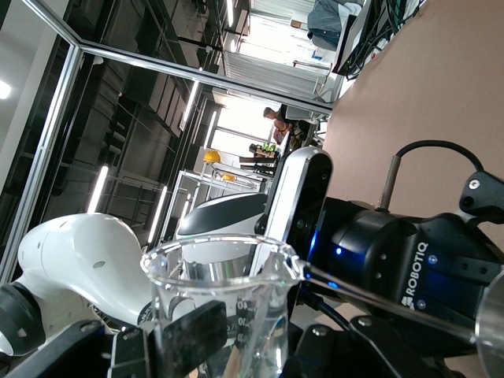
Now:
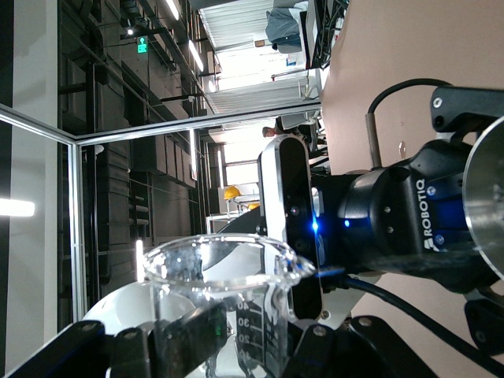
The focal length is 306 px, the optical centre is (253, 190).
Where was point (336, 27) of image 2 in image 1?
[377, 46]
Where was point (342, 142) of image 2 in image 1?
[337, 155]
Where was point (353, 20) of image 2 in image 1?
[396, 47]
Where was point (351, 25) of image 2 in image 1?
[393, 51]
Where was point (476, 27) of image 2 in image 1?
out of view
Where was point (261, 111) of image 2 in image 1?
[272, 93]
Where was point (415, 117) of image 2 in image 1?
[415, 163]
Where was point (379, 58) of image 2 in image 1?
[406, 95]
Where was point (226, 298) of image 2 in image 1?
moved
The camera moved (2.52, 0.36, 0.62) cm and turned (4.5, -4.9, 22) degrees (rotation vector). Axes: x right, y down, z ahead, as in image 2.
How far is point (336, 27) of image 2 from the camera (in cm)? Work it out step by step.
In image 1: (377, 46)
Lens distortion: small
With the camera's turn undone = (377, 46) rotated by (-4.5, 4.9, -22) degrees = (343, 30)
Parallax in x = 343 - 336 = 7 px, too small to triangulate
Estimated depth ≈ 90.4 cm
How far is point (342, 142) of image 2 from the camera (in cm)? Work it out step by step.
In image 1: (337, 155)
Lens distortion: small
With the camera's turn undone = (337, 155) rotated by (-4.5, 4.9, -22) degrees = (349, 144)
Parallax in x = 349 - 342 = 7 px, too small to triangulate
Estimated depth ≈ 100.2 cm
